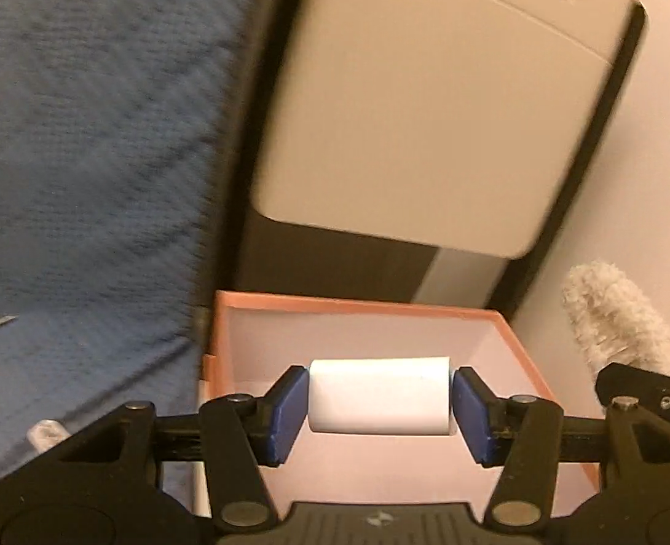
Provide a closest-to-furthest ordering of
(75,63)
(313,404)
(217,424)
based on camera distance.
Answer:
1. (217,424)
2. (313,404)
3. (75,63)

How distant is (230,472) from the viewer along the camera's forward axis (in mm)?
75

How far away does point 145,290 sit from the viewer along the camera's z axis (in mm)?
442

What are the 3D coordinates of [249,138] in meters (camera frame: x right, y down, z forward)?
(-0.074, -0.114, 0.377)

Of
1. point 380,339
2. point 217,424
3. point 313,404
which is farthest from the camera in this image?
point 380,339

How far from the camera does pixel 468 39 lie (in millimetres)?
353

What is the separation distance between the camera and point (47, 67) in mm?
328

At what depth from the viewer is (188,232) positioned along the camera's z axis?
1.341 ft

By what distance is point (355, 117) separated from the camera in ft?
1.24

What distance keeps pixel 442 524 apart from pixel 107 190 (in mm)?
423

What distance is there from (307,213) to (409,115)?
0.416ft

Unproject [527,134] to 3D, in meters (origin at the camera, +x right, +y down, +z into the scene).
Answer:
(0.189, -0.140, 0.416)

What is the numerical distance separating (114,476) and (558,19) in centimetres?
46.7

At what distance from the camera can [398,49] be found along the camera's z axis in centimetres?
34.9

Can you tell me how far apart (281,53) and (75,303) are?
1.073 ft

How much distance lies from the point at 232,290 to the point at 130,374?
0.14m

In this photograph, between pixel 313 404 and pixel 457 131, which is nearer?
pixel 313 404

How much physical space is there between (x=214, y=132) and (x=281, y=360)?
219 millimetres

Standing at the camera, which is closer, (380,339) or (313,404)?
(313,404)

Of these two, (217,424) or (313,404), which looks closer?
(217,424)

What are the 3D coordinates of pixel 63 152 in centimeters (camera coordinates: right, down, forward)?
(-26.0, -11.3, 37.2)

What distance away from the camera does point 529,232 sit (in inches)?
19.23

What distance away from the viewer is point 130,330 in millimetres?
451
